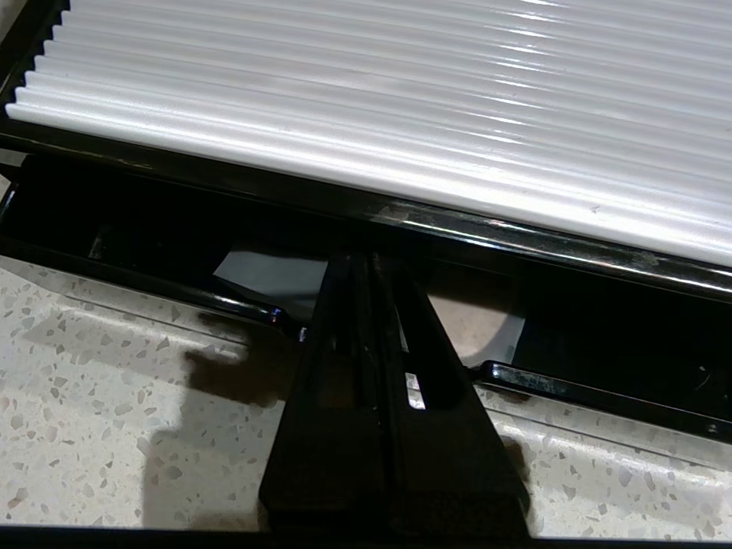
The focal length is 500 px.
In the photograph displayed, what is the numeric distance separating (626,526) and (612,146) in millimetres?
108

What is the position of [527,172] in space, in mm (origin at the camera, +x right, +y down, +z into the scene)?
(33, -21, 105)

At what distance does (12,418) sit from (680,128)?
0.653 ft

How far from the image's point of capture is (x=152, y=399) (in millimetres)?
152

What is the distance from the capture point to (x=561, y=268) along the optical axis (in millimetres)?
99

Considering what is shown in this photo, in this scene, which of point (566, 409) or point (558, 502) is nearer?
point (566, 409)

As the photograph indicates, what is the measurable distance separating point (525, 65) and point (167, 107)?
0.08 metres

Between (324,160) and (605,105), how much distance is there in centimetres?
6.2

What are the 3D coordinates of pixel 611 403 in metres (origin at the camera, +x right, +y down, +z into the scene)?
(0.048, 0.026, 0.101)

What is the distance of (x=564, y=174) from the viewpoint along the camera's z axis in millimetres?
105

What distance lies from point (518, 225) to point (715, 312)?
4.2 centimetres

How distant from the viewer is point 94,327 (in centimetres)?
16.0

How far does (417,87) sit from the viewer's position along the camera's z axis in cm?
11.2

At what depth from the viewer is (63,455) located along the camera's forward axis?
0.477 ft

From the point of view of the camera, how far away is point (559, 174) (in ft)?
0.34

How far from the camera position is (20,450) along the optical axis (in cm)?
14.6

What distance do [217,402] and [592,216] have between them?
0.12 meters

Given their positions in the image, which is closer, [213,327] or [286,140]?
[286,140]

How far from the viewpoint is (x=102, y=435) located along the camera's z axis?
14.8 cm

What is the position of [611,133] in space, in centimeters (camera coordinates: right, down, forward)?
(5.2, -3.0, 10.9)
